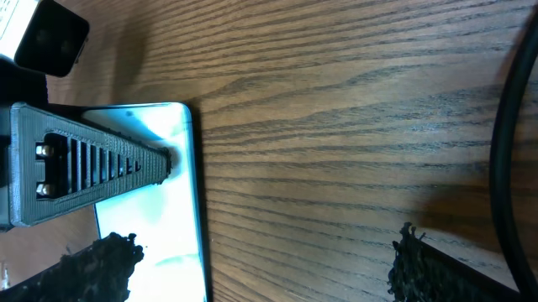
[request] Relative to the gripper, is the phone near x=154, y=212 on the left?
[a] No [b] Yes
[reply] [b] Yes
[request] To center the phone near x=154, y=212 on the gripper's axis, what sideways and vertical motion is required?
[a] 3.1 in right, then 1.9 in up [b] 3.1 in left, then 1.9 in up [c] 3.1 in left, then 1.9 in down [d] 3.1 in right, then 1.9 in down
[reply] [c] 3.1 in left, then 1.9 in down
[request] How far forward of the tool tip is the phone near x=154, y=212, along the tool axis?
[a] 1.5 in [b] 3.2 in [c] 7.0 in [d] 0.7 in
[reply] [b] 3.2 in
